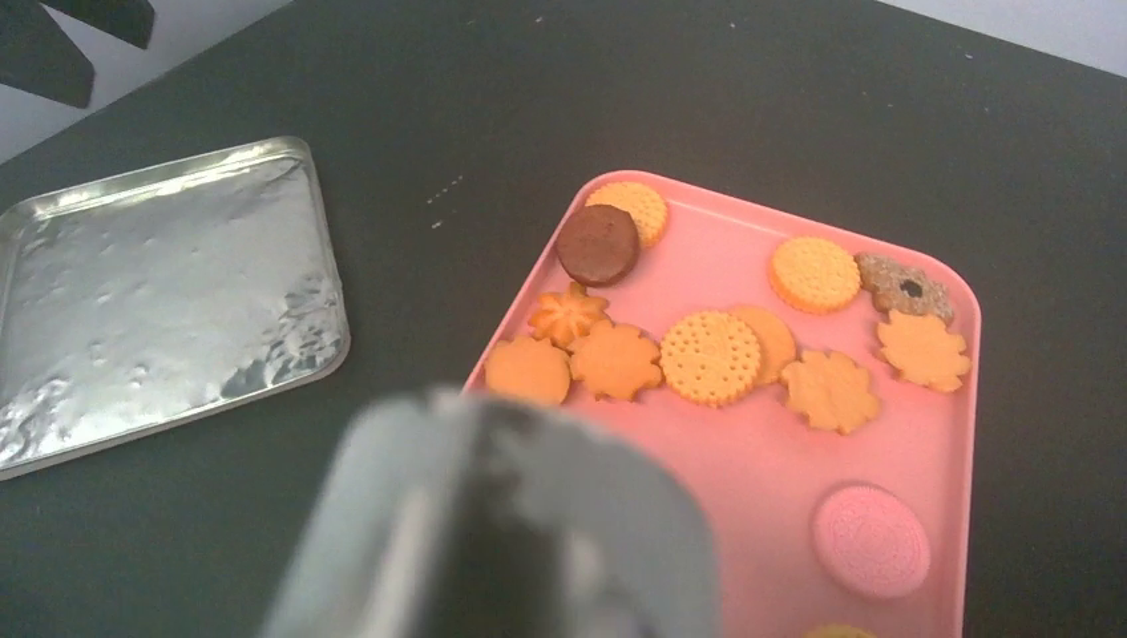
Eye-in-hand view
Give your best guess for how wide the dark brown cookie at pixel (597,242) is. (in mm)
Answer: 44 mm.
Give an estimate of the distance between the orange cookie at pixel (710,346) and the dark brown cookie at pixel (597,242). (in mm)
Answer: 79 mm.
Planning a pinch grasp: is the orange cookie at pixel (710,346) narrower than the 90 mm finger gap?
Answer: Yes.
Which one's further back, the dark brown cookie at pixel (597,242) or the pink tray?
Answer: The dark brown cookie.
